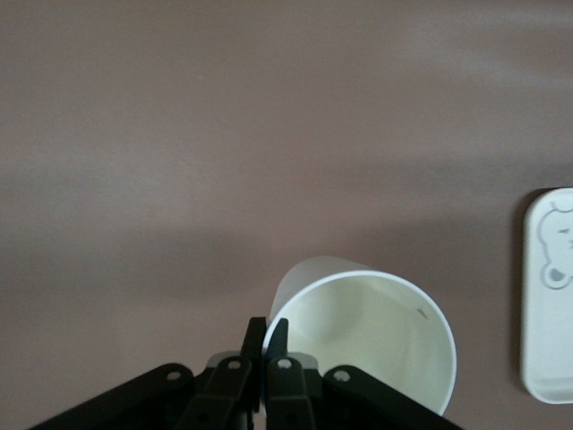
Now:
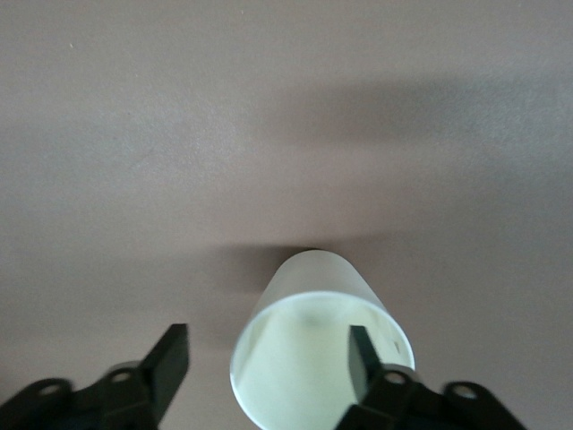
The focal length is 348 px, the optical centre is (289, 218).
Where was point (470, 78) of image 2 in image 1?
[254, 148]
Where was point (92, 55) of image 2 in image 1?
[34, 122]
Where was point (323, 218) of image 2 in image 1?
[170, 226]
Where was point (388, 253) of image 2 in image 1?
[210, 251]
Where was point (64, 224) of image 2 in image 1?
[4, 223]
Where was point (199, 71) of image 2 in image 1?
[98, 135]
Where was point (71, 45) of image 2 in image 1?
[22, 115]
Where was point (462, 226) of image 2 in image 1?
[256, 235]
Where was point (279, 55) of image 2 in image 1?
[145, 129]
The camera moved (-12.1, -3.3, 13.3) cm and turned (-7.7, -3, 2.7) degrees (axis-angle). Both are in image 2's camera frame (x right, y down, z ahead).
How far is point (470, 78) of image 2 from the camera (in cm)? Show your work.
In image 1: (254, 148)
Lens distortion: small
Corrected for the turn = (254, 148) rotated by (7.7, 3, -2.7) degrees = (267, 99)
Shift in x = 267 - 470 = -203 px
Pixels from centre = 267 - 289 = -22 px
Depth = (focal length × move right - pixels from centre × move ahead) / shift = (348 × (-12.1) - (-22) × 13.3) / (-203) = (-4210.8 - (-292.6)) / (-203) = -3918.2 / (-203) = 19.3 cm
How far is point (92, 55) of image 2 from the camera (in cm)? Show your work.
In image 1: (34, 122)
Lens distortion: small
Corrected for the turn = (34, 122) rotated by (7.7, 3, -2.7) degrees = (45, 86)
Shift in x = 45 - 92 = -47 px
Pixels from centre = 45 - 289 = -244 px
Depth = (focal length × move right - pixels from centre × move ahead) / shift = (348 × (-12.1) - (-244) × 13.3) / (-47) = (-4210.8 - (-3245.2)) / (-47) = -965.6 / (-47) = 20.5 cm
